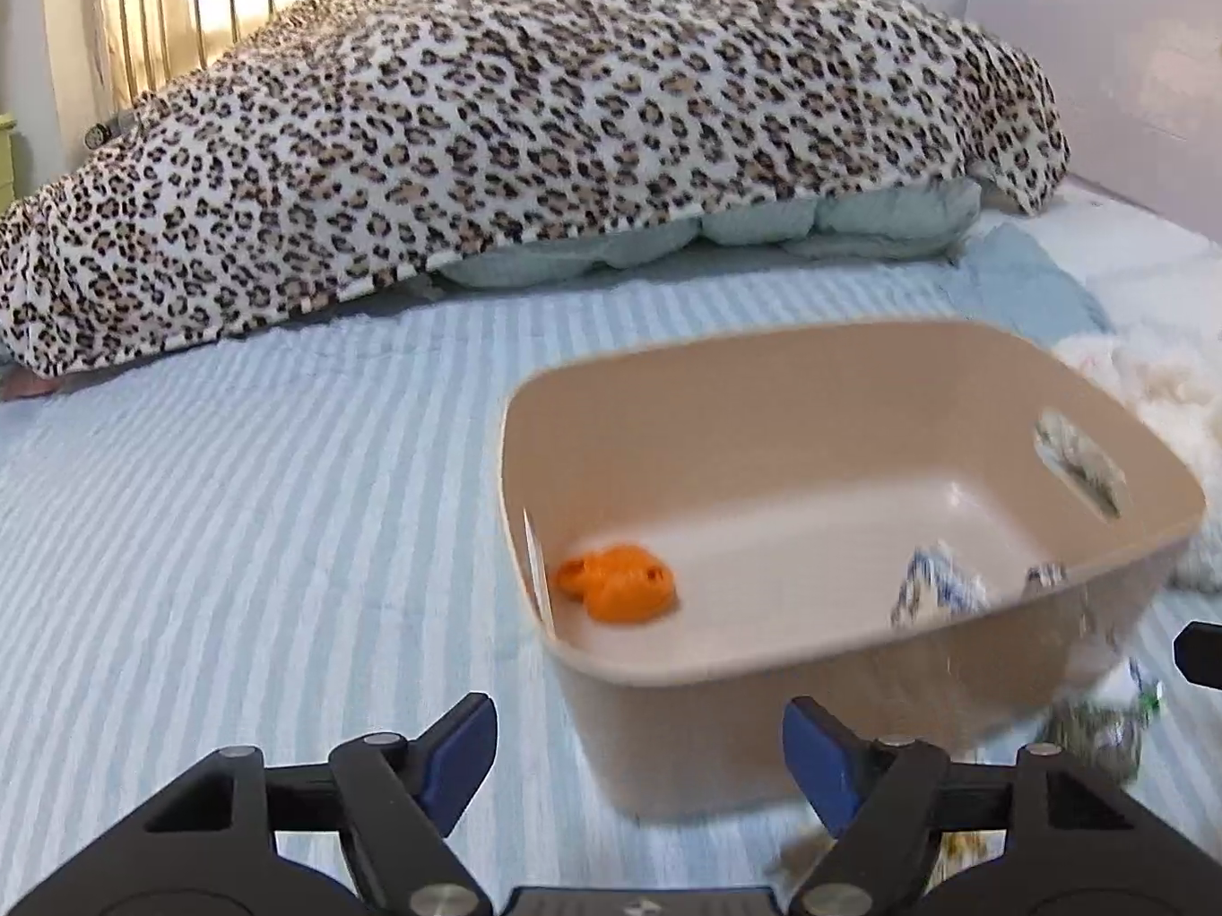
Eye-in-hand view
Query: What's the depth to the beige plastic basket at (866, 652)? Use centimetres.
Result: Looks like 17.7 centimetres.
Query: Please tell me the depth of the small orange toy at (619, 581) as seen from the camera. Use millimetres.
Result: 332 millimetres or so.
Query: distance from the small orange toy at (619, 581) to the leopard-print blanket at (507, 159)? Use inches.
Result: 18.7 inches
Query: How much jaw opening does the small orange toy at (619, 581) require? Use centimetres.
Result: Just about 5.6 centimetres.
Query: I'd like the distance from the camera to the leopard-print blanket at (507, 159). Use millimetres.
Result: Roughly 568 millimetres.
